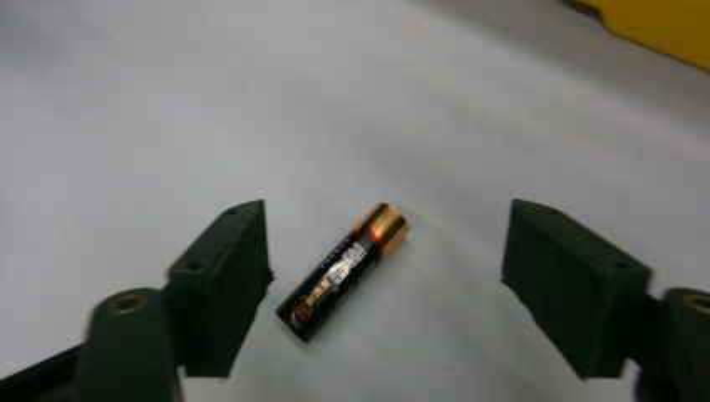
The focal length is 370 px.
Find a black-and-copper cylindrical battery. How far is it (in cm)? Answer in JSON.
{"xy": [303, 312], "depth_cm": 10.9}
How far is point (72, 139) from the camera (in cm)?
16.0
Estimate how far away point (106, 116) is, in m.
0.165
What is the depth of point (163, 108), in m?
0.166
